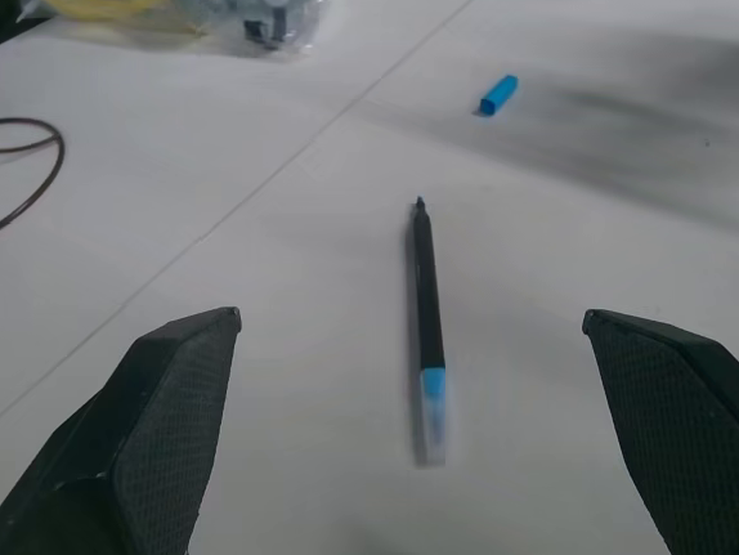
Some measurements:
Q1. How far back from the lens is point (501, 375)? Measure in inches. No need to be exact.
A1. Approx. 7 inches

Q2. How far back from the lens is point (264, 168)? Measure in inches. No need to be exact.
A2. Approx. 12 inches

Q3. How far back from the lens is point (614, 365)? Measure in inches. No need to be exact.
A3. Approx. 4 inches

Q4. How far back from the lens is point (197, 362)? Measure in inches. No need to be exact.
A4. Approx. 3 inches

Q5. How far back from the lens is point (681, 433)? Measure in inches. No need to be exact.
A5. Approx. 3 inches

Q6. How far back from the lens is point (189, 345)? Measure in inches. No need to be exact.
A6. Approx. 3 inches

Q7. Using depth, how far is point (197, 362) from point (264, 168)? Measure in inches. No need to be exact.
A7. Approx. 9 inches

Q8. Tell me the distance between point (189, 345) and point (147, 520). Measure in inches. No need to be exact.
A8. Approx. 1 inch

